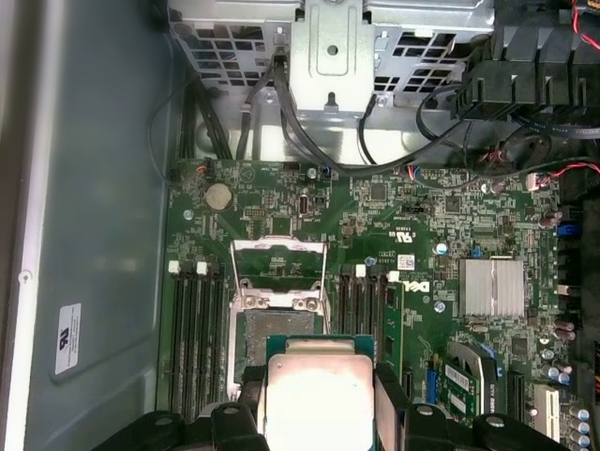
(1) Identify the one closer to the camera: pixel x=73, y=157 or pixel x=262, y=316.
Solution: pixel x=73, y=157
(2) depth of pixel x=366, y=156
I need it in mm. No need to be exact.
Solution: about 297 millimeters
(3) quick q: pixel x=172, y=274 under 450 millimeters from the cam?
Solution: yes
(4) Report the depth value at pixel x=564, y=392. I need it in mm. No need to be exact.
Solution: about 271 millimeters
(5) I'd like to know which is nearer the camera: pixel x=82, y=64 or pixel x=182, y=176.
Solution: pixel x=82, y=64
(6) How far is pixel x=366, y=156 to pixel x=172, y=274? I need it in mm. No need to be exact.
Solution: about 173 millimeters
